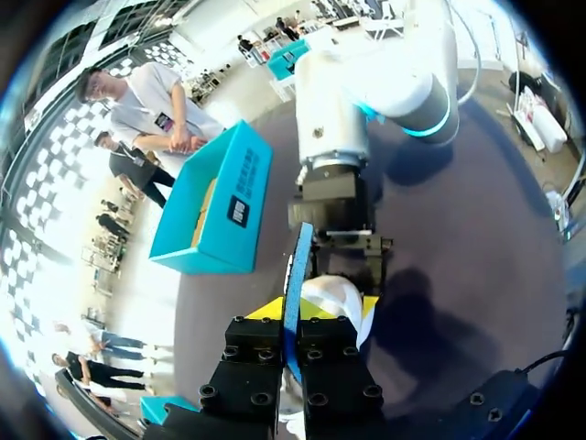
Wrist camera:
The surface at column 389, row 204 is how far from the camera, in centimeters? 30.0 cm
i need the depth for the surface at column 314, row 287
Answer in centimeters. 19.1 cm
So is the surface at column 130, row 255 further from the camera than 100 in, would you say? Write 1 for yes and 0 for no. 1
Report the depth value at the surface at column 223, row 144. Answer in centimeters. 53.1 cm
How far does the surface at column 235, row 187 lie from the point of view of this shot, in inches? 15.6 in
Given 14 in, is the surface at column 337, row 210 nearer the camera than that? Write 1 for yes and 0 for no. 1
